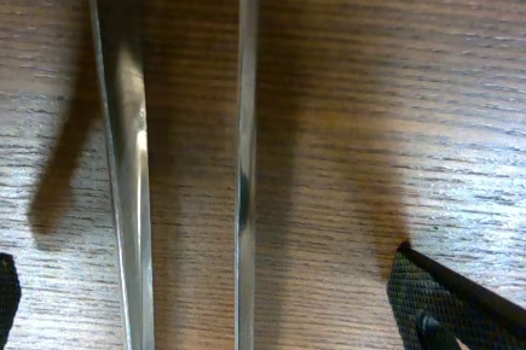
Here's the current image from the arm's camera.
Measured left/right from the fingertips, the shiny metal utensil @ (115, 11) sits 16 mm left.
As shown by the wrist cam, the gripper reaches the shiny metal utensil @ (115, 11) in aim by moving up.
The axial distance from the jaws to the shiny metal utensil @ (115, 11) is 6 mm.
